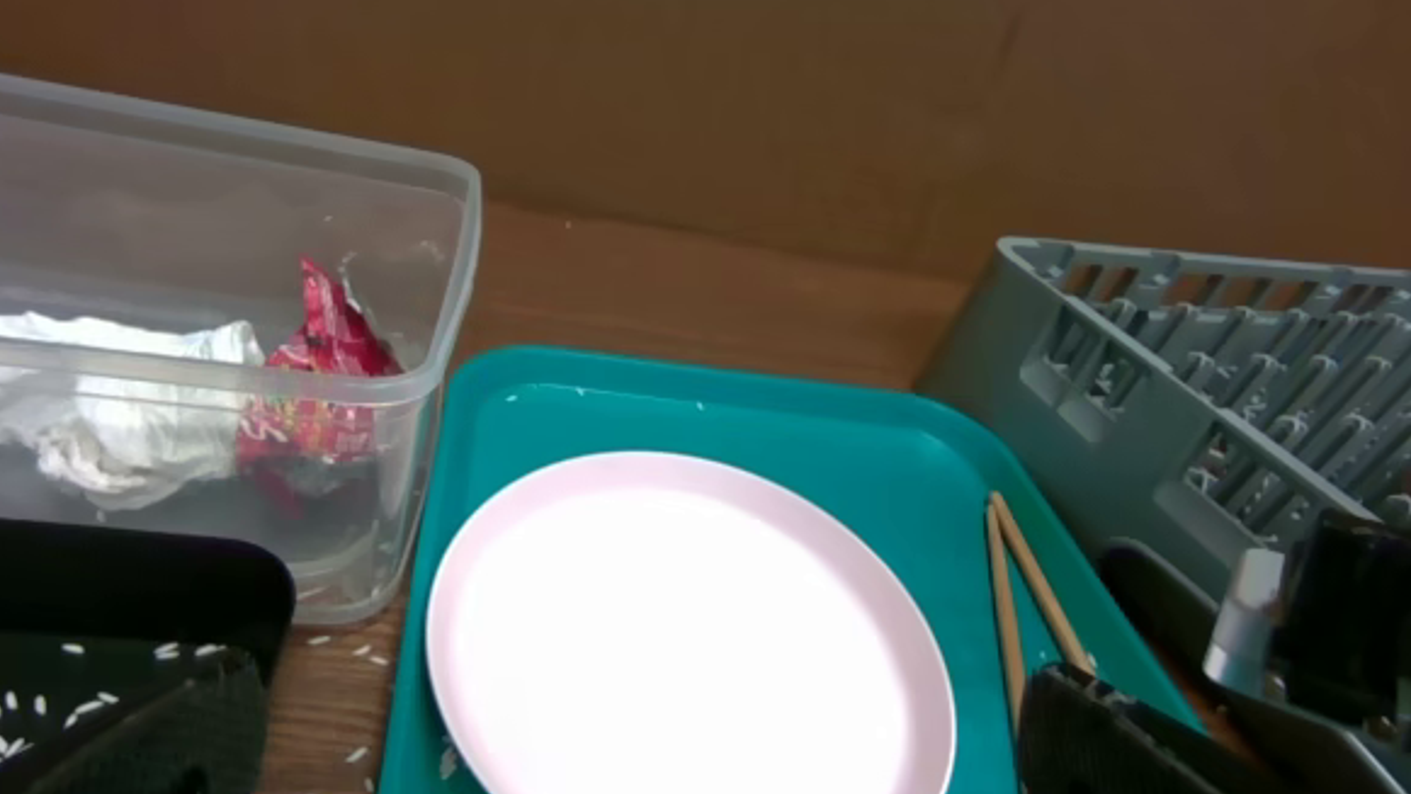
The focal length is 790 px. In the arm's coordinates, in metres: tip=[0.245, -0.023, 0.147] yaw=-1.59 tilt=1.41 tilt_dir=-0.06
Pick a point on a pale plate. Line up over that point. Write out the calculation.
Pale plate: pixel (693, 644)
Spot straight below the gripper: below the picture
Gap right in the picture ≈ 0.055 m
Gap up in the picture ≈ 0.130 m
Picture right, in the arm's axes = (cos(yaw), sin(yaw)) = (cos(-1.59), sin(-1.59)) = (-0.019, -1.000)
Picture up, in the arm's axes = (-sin(yaw), cos(yaw)) = (1.000, -0.019)
Move = gap right × picture right + gap up × picture up = 0.055 × (-0.019, -1.000) + 0.130 × (1.000, -0.019) = (0.129, -0.057) m
Goal = tip + move = (0.245, -0.023) + (0.129, -0.057) = (0.374, -0.080) m
Length of the move = √(0.129² + (-0.057)²) = 0.141 m
Already lined up (within 0.02 m)? 0.141 ≥ 0.02, so no
